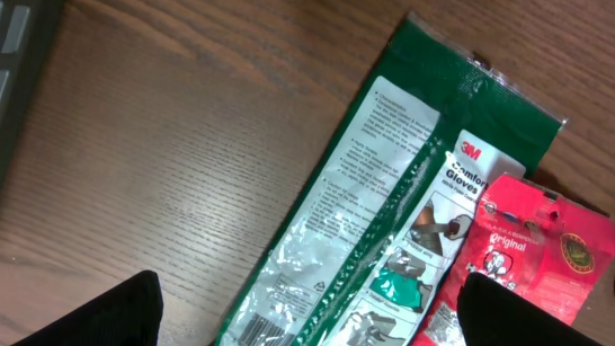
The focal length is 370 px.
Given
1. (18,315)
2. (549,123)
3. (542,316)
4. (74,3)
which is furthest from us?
(18,315)

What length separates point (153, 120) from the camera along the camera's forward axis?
0.828ft

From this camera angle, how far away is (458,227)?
261 mm

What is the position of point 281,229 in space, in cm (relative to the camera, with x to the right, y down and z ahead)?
(-2.0, 4.2, 27.3)

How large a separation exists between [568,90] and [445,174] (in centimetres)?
10.8

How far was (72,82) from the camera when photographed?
9.63 inches

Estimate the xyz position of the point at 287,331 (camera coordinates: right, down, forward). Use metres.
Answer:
(-0.015, 0.121, 0.281)

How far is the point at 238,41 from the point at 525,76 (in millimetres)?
201

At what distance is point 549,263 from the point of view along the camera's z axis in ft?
0.818

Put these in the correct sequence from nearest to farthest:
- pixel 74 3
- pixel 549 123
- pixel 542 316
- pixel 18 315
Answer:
pixel 542 316
pixel 74 3
pixel 549 123
pixel 18 315

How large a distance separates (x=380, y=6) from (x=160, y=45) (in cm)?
14.8

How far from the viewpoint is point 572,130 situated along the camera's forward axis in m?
0.263

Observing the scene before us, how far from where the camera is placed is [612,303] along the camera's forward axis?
301 millimetres

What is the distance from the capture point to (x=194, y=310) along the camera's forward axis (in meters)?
0.289

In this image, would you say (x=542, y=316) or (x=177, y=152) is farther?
(x=177, y=152)

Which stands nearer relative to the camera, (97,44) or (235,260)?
(97,44)

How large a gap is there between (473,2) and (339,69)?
100 millimetres

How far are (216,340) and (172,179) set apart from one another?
0.129 metres

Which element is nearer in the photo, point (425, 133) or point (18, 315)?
point (425, 133)

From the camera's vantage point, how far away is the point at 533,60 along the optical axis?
251 mm

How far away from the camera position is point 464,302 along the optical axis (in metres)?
0.093

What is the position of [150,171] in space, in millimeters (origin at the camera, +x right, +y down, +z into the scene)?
(-112, -1, 261)

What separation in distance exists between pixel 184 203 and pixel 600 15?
320 mm
